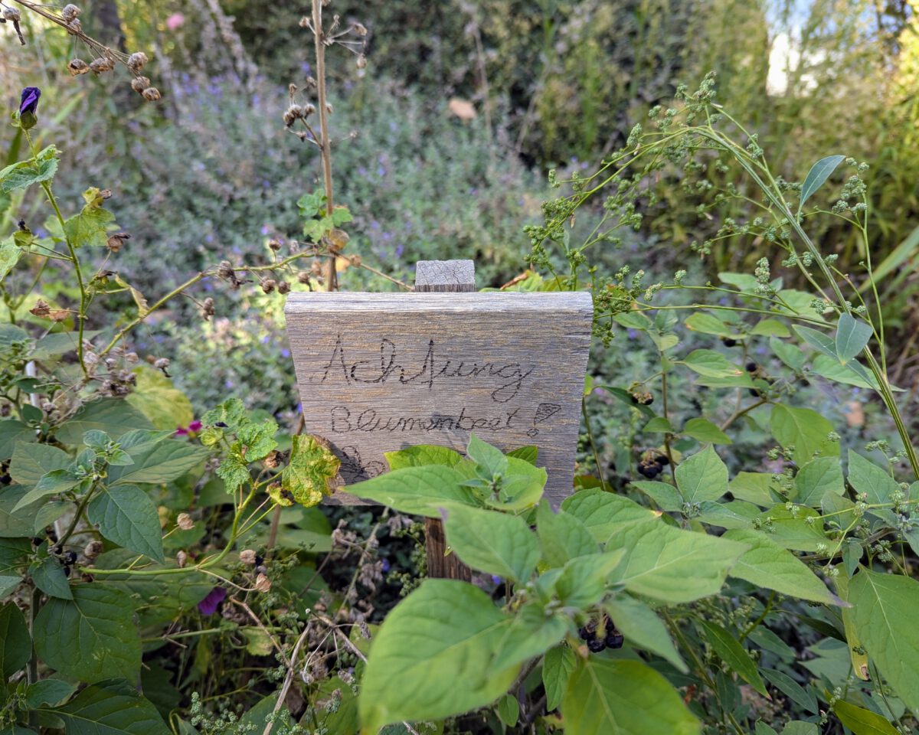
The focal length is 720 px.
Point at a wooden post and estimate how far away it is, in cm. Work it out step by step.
Position in the image: (459, 285)
Endpoints: (442, 577), (445, 260)
Span in the image = sqrt((445 - 442)**2 + (577 - 260)**2) = 317 px
Real span ~ 27.8 cm
Depth = focal length * real span / span in the image = 720 * 27.8 / 317 = 63.1 cm
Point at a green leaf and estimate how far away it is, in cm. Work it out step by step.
Position in the image: (436, 657)
Endpoints: (362, 723), (492, 603)
Span in the image = sqrt((492 - 362)**2 + (723 - 603)**2) = 177 px
Real span ~ 8.9 cm
Depth = focal length * real span / span in the image = 720 * 8.9 / 177 = 36.2 cm
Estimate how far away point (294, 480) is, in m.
0.60
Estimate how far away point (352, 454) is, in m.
0.63
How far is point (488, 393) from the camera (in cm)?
59.5
